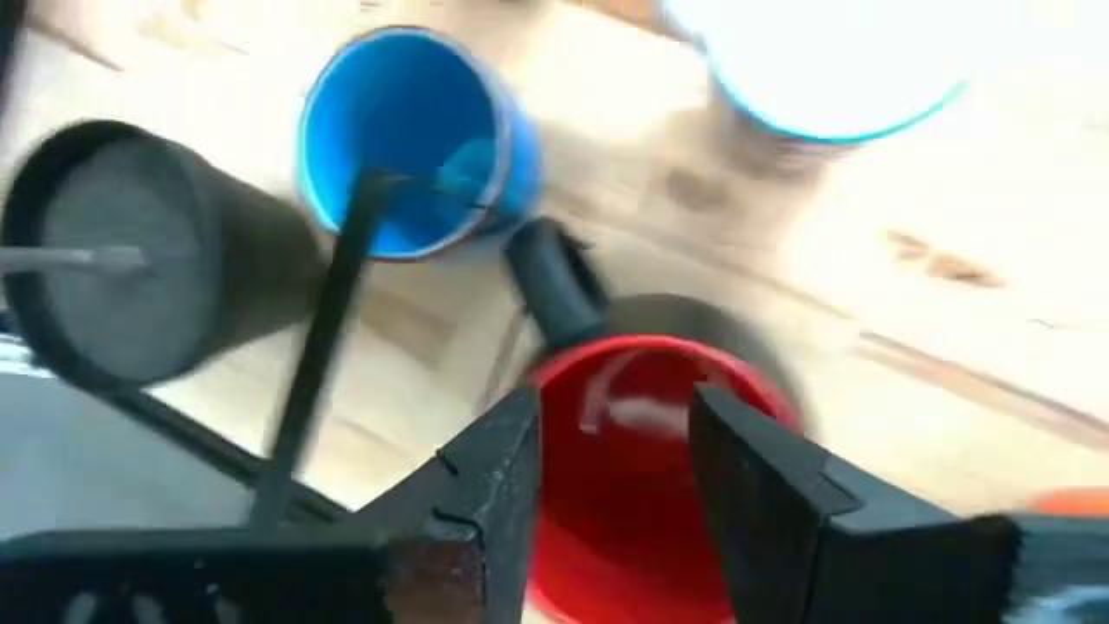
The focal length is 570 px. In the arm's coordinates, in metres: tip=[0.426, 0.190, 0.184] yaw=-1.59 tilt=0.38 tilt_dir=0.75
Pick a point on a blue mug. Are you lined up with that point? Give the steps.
Blue mug: pixel (413, 113)
Spot straight below the gripper: (685, 317)
Gap right in the image ≈ -0.122 m
Gap up in the image ≈ 0.097 m
Image right, in the arm's axes = (cos(yaw), sin(yaw)) = (cos(-1.59), sin(-1.59)) = (-0.019, -1.000)
Image up, in the arm's axes = (-sin(yaw), cos(yaw)) = (1.000, -0.019)
Move = gap right × image right + gap up × image up = -0.122 × (-0.019, -1.000) + 0.097 × (1.000, -0.019) = (0.099, 0.120) m
Target = tip + move = (0.426, 0.190) + (0.099, 0.120) = (0.525, 0.310) m
Length of the move = √(0.099² + 0.120²) = 0.156 m
Lined up (within 0.02 m)? 0.156 ≥ 0.02, so no
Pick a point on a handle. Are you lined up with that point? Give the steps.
Handle: pixel (557, 279)
Spot straight below the gripper: (685, 317)
Gap right in the image ≈ -0.031 m
Gap up in the image ≈ 0.022 m
Image right, in the arm's axes = (cos(yaw), sin(yaw)) = (cos(-1.59), sin(-1.59)) = (-0.019, -1.000)
Image up, in the arm's axes = (-sin(yaw), cos(yaw)) = (1.000, -0.019)
Move = gap right × image right + gap up × image up = -0.031 × (-0.019, -1.000) + 0.022 × (1.000, -0.019) = (0.023, 0.031) m
Target = tip + move = (0.426, 0.190) + (0.023, 0.031) = (0.449, 0.221) m
Length of the move = √(0.023² + 0.031²) = 0.039 m
Lined up (within 0.02 m)? 0.039 ≥ 0.02, so no
